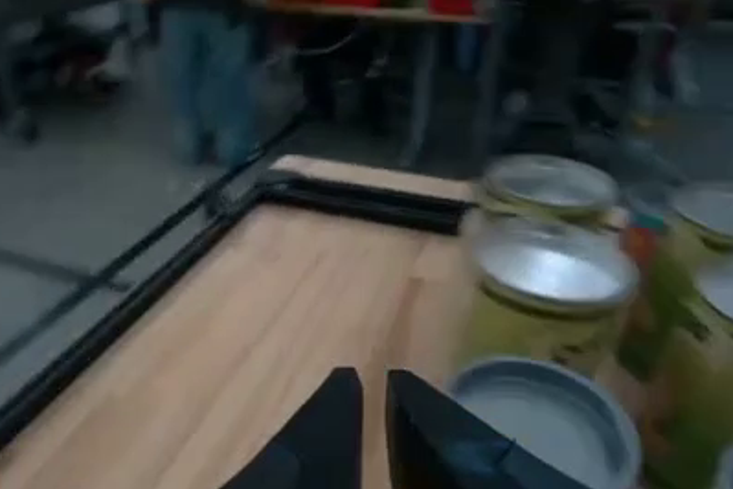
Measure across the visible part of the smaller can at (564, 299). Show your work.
Real size ≈ 6.0 cm
Endpoints: (476, 288), (624, 307)
Apparent size = √((624 − 476)² + (307 − 288)²) = 149 px
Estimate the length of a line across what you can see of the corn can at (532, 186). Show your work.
Real size ≈ 7.0 cm
Endpoints: (481, 181), (618, 196)
Apparent size = √((618 − 481)² + (196 − 181)²) = 138 px
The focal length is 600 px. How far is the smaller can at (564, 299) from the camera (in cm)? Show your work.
Depth = focal length × real size ÷ apparent size = 600 × 6.0 ÷ 149 = 24.2 cm
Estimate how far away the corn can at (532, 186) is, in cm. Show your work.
Depth = focal length × real size ÷ apparent size = 600 × 7.0 ÷ 138 = 30.4 cm
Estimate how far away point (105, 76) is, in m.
4.199
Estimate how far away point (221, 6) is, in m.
2.746
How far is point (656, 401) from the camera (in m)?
0.269
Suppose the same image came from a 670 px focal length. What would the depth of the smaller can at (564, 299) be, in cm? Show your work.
Depth = focal length × real size ÷ apparent size = 670 × 6.0 ÷ 149 = 27.0 cm
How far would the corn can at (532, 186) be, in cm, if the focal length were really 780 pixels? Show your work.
Depth = focal length × real size ÷ apparent size = 780 × 7.0 ÷ 138 = 39.6 cm
